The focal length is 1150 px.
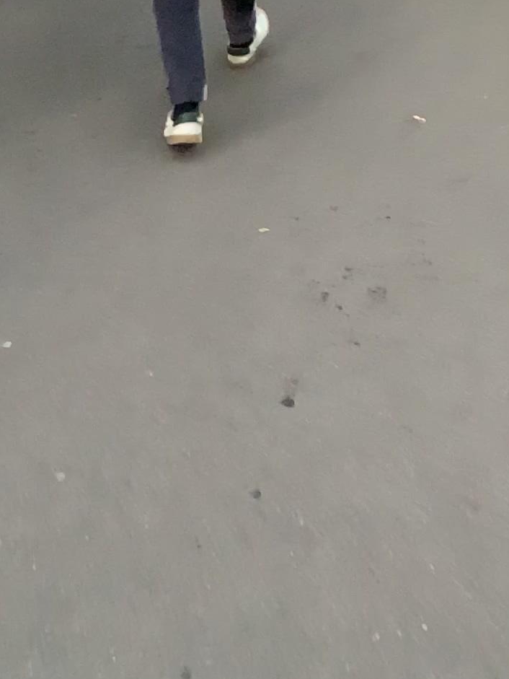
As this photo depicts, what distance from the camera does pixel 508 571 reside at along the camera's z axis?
189 centimetres

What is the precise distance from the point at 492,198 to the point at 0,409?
1482 millimetres

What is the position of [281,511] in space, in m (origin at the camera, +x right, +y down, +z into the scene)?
(0.05, 0.30, 2.05)

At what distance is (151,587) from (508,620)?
1.87ft

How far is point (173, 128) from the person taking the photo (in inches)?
131

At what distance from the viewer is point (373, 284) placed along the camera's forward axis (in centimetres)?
272

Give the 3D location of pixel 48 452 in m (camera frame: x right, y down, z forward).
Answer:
(-0.38, 0.21, 2.21)

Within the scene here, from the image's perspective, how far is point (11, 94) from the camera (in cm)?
392

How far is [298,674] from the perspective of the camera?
5.69 feet

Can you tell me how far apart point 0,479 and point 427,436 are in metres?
0.80

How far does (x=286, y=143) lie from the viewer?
347 centimetres

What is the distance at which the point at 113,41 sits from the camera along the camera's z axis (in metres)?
4.37

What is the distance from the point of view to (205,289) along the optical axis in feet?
8.95

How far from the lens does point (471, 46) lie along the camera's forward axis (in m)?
4.24

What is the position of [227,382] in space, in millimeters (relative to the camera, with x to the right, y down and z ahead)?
(-55, 87, 2397)
